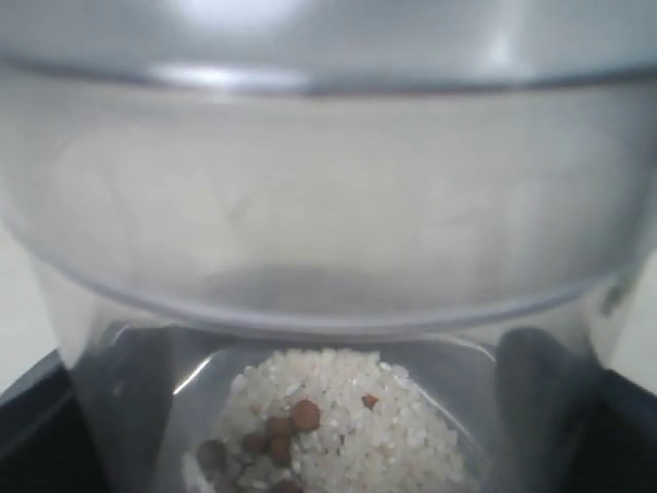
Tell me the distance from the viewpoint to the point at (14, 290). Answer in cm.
Approx. 24.6 centimeters

